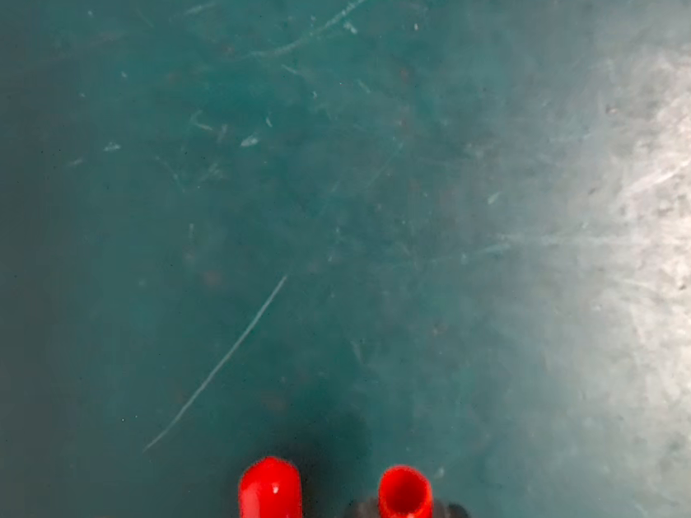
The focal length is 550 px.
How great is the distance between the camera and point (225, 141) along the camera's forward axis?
0.120 m

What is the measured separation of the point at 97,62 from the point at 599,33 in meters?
0.107

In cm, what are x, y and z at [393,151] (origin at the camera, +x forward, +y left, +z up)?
(11.7, -1.1, 2.2)

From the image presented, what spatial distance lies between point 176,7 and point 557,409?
11.4cm

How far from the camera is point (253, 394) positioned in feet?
0.402

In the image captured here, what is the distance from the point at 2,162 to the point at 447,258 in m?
0.095

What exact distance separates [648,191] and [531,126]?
29 mm

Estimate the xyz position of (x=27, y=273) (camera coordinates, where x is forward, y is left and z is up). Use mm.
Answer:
(125, 65, -2)

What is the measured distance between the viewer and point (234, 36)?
11.8 centimetres

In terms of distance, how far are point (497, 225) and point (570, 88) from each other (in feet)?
0.104

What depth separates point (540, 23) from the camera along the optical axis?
112mm

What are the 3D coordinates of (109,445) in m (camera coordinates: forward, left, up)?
(0.126, 0.048, -0.036)

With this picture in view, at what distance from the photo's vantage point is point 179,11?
4.69 inches

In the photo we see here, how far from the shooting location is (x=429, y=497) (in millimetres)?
87

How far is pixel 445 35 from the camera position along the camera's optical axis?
0.375 ft

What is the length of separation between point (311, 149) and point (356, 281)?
0.028 m

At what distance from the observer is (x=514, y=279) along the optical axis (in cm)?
11.6

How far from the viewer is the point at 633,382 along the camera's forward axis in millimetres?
115
